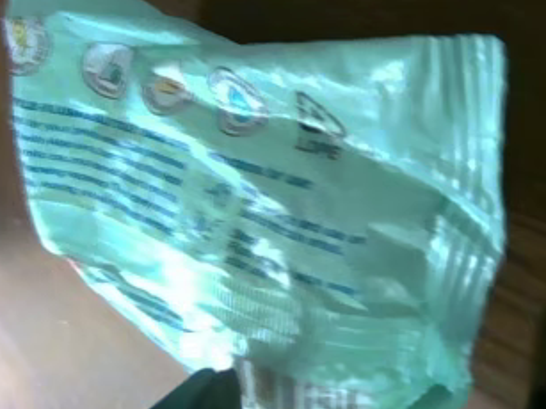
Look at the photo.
Prompt: I'm trying to tell which is farther from the camera, the surface at (102,27) or the surface at (388,43).
Response: the surface at (102,27)

Prompt: what's the real distance the surface at (497,84) to the surface at (388,43)
Response: 0.6 inches

Prompt: Can you tell how far the surface at (497,84) is from the camera?
Response: 2.4 inches

Prompt: How much is the distance from the surface at (313,271) to the surface at (342,24)?
Response: 1.9 inches

Prompt: What's the distance to the surface at (57,326) from the camera position?
Response: 12.2 inches

Prompt: What depth does the camera see the surface at (313,271) at?
Response: 3.5 inches

Prompt: The surface at (342,24) — depth?
Response: 4.2 inches

Prompt: What's the camera's distance to the surface at (244,34)?
Response: 5.2 inches

